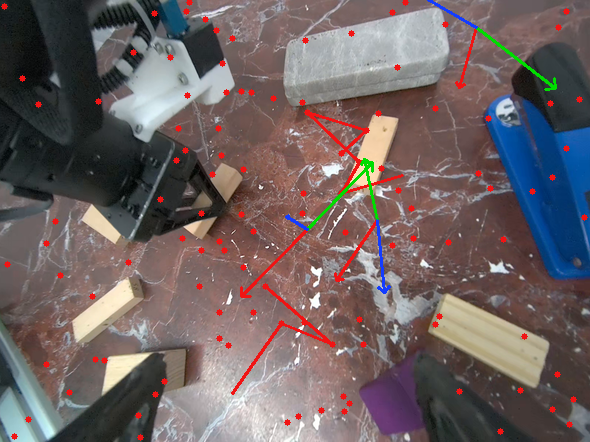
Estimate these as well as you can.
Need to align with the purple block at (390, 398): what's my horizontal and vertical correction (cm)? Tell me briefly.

Move 7 centimeters right and 8 centimeters down.

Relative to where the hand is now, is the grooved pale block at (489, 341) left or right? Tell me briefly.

Looks like right.

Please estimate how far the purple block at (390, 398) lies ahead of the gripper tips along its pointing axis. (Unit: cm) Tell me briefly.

I'd say 4 centimeters.

